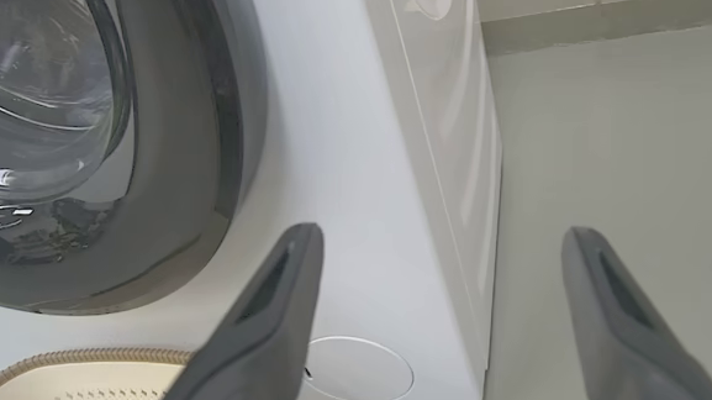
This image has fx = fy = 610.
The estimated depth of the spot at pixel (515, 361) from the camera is fifty-eight centimetres.
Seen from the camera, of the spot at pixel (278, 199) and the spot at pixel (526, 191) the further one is the spot at pixel (526, 191).
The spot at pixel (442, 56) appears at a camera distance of forty-nine centimetres.
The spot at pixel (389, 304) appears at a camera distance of forty-seven centimetres.
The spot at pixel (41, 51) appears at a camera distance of forty-three centimetres.
